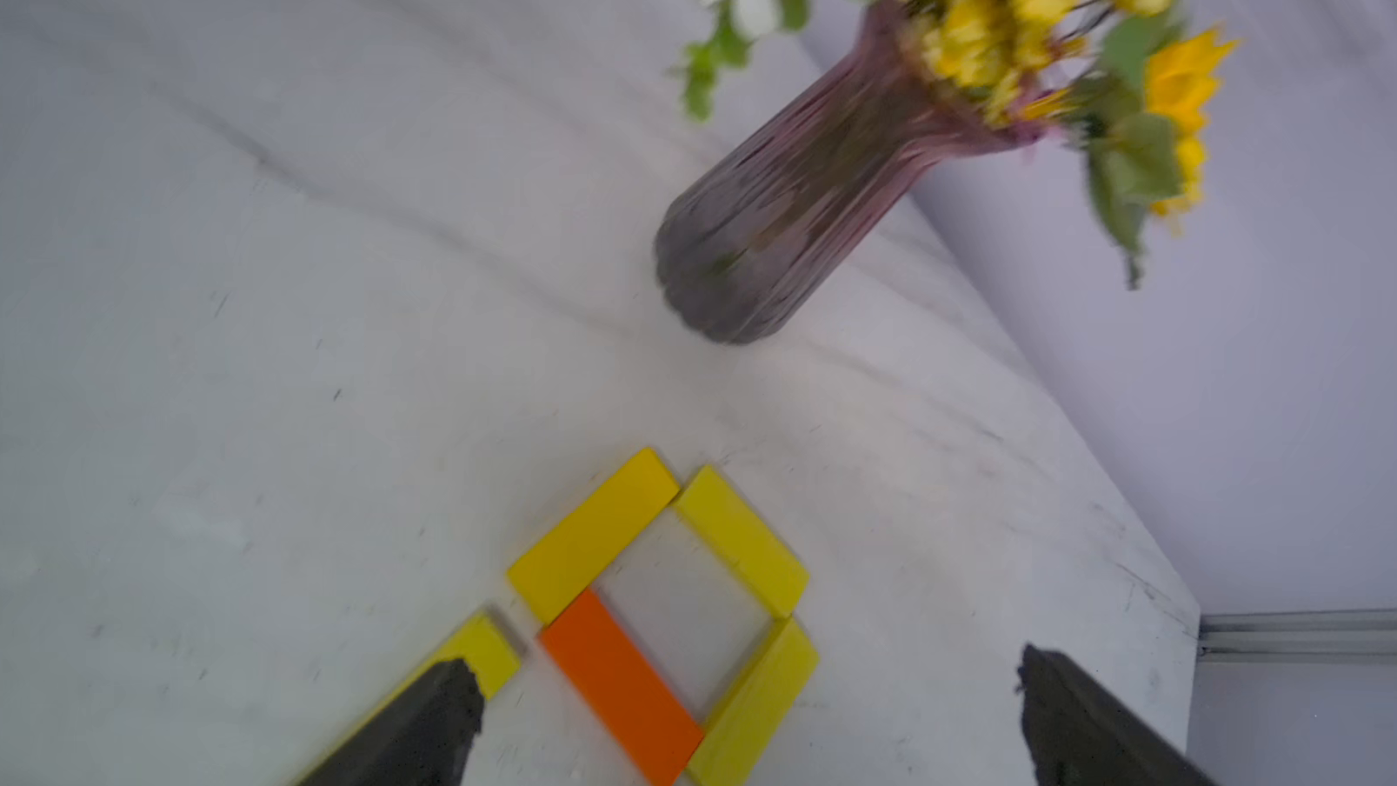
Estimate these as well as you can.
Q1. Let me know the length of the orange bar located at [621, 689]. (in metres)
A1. 0.089 m

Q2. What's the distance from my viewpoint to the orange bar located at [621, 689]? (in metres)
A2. 0.276 m

